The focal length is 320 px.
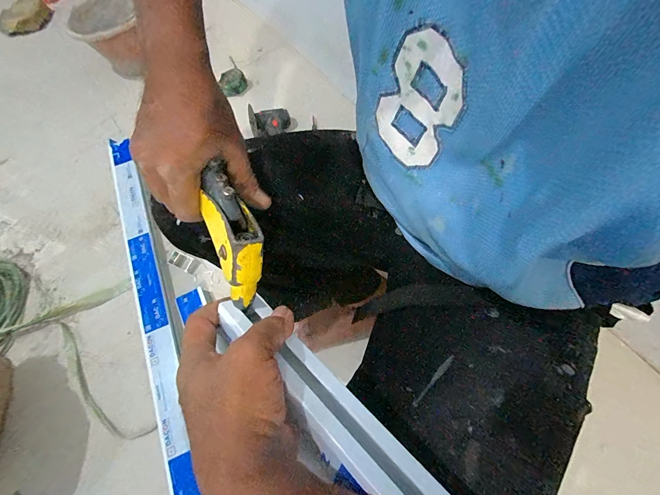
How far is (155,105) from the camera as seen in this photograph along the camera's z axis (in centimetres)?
26.5

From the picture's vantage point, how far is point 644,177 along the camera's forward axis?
11.3cm

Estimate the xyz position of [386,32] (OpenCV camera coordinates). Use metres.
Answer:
(0.035, -0.135, 0.200)

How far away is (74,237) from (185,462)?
628mm

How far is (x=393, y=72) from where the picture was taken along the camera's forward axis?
8.28 inches

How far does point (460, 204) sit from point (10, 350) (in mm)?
944

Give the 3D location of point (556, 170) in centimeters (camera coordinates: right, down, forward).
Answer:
(10.7, -3.6, 15.1)

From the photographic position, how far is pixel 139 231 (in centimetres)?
77.0

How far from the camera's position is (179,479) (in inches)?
21.97

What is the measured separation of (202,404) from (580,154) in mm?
230

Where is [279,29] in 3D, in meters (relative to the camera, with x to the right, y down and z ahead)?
(-0.164, -0.707, 1.038)

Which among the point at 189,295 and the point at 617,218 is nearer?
the point at 617,218

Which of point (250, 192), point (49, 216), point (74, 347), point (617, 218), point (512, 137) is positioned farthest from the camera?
point (49, 216)

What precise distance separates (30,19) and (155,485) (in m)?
1.625

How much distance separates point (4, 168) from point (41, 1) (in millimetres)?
741

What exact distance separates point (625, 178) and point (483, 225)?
9.1 centimetres

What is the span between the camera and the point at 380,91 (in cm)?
22.8

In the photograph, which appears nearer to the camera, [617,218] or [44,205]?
[617,218]

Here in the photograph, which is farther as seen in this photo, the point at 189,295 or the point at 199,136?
the point at 189,295

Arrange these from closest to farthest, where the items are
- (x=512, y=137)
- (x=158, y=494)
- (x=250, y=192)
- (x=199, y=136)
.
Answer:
(x=512, y=137) < (x=199, y=136) < (x=250, y=192) < (x=158, y=494)

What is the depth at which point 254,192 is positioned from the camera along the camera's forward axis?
1.033 ft

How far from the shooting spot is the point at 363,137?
0.289m

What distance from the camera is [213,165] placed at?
0.903 feet
